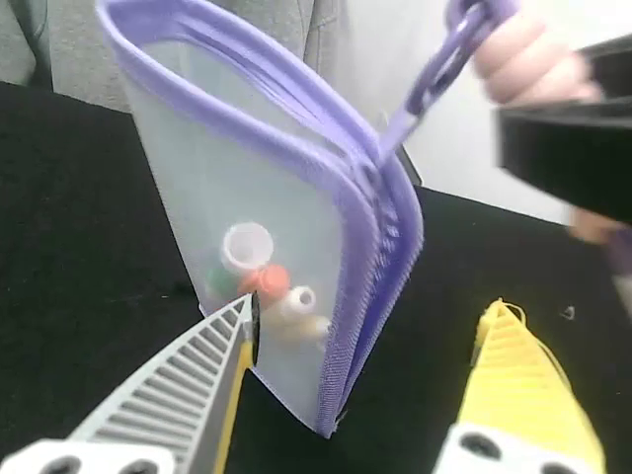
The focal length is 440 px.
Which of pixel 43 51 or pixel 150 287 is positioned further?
pixel 43 51

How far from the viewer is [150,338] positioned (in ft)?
1.015

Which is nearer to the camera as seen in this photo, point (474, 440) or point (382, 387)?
point (474, 440)

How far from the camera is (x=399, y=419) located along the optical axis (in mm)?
325

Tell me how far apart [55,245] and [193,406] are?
0.999 ft

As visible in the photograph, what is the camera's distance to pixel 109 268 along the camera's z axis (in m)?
0.341

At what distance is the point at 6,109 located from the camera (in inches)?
15.14

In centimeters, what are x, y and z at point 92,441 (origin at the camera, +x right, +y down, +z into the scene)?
(-3.8, 3.5, 7.6)

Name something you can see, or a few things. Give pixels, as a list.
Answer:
- pouch (228, 189)

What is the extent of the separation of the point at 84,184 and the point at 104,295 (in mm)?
114

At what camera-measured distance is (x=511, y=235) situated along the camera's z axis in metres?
0.536

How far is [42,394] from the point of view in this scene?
0.266 metres

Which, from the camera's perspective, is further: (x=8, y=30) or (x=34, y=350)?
(x=8, y=30)

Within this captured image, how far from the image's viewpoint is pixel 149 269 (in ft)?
1.147

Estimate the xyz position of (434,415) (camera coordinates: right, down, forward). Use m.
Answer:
(0.089, 0.133, 0.333)

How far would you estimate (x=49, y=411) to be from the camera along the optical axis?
26.1 cm

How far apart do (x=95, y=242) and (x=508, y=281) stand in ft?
1.312

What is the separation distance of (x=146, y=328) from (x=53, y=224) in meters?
0.120
